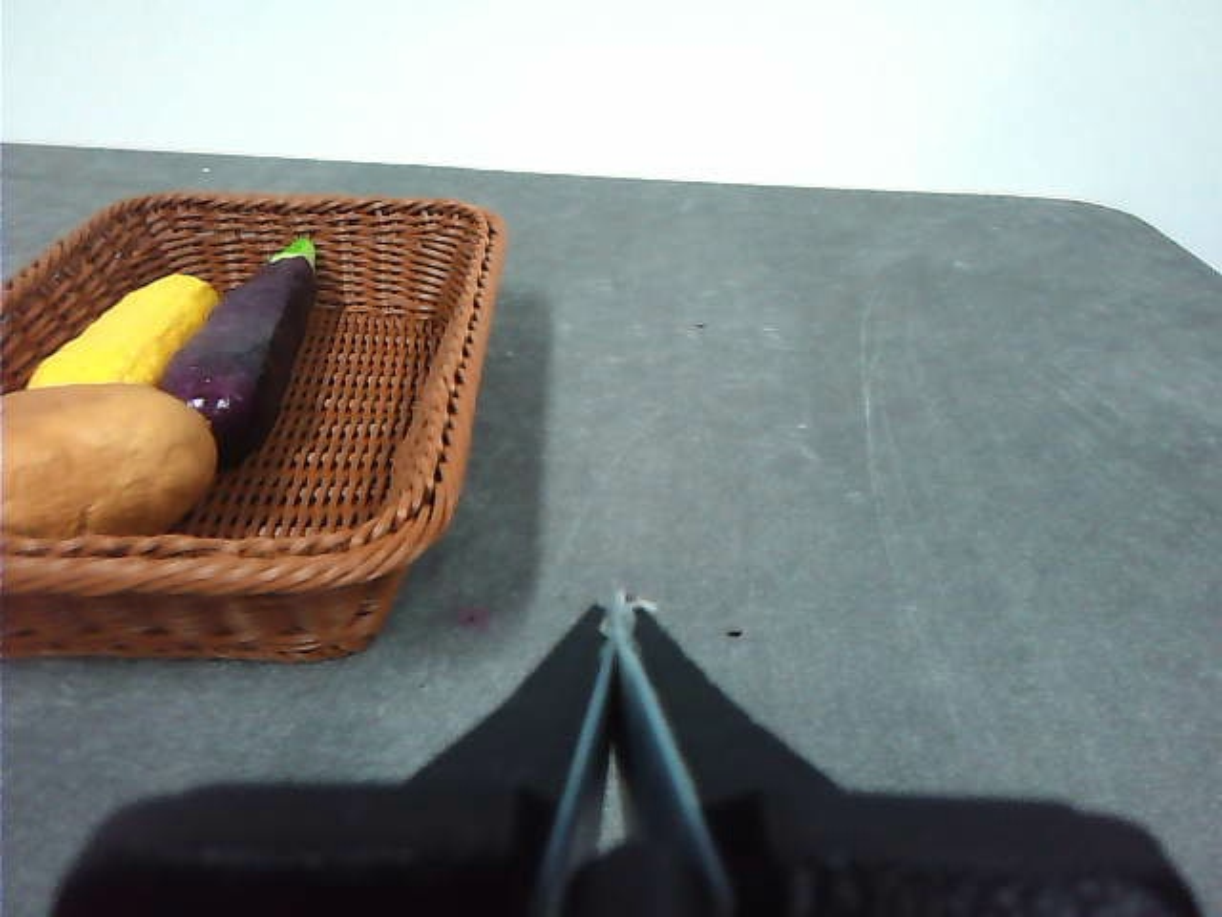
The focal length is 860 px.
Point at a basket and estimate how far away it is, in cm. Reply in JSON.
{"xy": [287, 564], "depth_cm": 21.8}
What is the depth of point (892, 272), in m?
0.570
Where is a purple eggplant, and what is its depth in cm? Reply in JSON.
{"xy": [231, 371], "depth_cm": 32.0}
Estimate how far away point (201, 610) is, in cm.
24.0
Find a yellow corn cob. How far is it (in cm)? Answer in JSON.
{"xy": [128, 344], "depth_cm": 33.0}
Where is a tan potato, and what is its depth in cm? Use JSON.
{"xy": [104, 459], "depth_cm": 25.4}
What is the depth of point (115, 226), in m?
0.407
